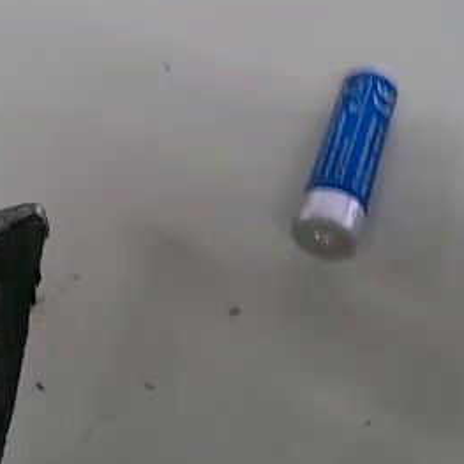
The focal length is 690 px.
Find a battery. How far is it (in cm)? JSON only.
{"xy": [339, 189], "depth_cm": 14.7}
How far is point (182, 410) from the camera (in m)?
0.123
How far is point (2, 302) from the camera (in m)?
0.082
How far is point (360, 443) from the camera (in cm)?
11.7
